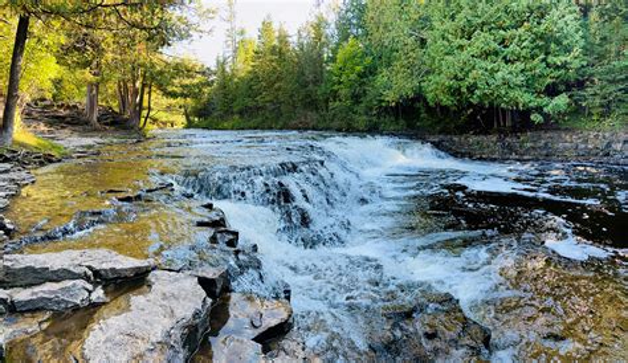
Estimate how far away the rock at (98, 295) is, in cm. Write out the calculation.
Opposite edges: (89, 298), (109, 298)
True size ≈ 16.4 cm
Size in the image = 109 - 89 = 20 px
Focal length ≈ 380 px
Depth = focal length * true size / size in the image = 380 * 16.4 / 20 = 311.6 cm
